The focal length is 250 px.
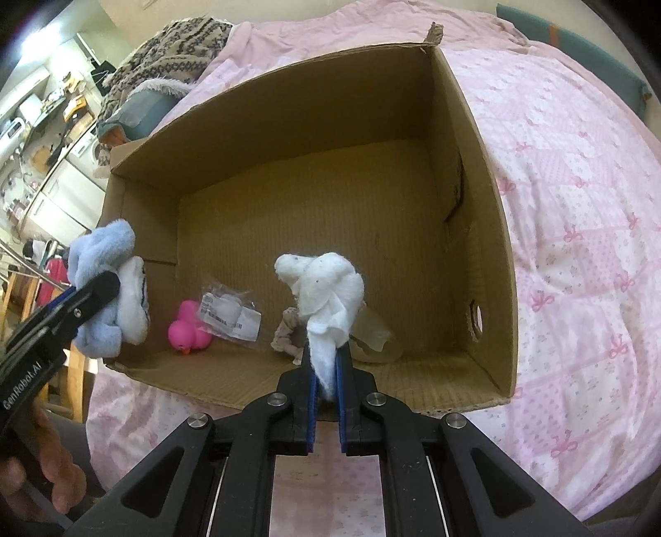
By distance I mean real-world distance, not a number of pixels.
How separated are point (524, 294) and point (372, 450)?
193 mm

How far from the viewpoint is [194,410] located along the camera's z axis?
0.200m

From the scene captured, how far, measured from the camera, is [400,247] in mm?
186

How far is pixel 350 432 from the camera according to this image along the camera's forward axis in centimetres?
6.7

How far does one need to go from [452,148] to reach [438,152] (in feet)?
0.125

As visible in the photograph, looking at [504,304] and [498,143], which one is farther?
[498,143]

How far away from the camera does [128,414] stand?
0.214 m

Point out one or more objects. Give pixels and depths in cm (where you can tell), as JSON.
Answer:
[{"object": "open cardboard box", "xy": [492, 231], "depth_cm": 8.8}, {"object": "pink duck", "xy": [188, 329], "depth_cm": 20.6}, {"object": "clear labelled packet", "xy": [229, 316]}, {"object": "crumpled white cloth", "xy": [326, 298], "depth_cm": 11.0}]

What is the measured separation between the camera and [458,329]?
159 millimetres

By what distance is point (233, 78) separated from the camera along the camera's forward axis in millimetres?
507

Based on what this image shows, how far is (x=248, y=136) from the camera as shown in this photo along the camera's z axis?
0.562ft

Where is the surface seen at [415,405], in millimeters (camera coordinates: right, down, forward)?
(36, 48, 91)

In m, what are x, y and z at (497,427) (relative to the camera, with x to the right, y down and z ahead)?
(0.112, 0.093, 0.121)

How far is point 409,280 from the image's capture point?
7.17 inches

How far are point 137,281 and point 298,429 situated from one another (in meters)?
0.151

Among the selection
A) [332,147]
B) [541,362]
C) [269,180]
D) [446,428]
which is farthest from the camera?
[269,180]

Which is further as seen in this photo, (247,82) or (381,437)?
(247,82)

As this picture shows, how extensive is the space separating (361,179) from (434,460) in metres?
0.196
